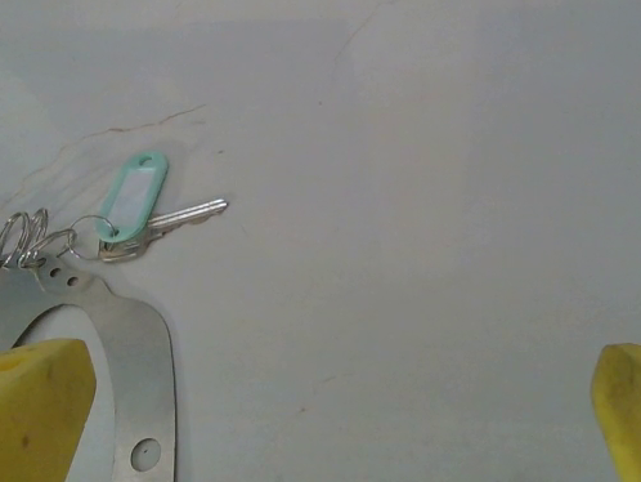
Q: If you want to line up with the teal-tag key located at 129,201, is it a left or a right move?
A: Measured against the claw, the teal-tag key located at 129,201 lies left.
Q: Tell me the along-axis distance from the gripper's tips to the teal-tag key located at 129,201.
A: Measured along the approach axis, the fingertips are short of the teal-tag key located at 129,201 by 12.0 cm.
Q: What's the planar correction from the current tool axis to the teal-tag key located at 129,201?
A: The alignment correction needed for the teal-tag key located at 129,201 in the gripper's own frame is 9.0 cm to the left and 3.1 cm down.
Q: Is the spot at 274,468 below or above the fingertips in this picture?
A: In the picture, the spot at 274,468 is below the fingertips.
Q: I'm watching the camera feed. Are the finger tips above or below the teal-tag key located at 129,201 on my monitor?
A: In the image, the finger tips are below the teal-tag key located at 129,201.
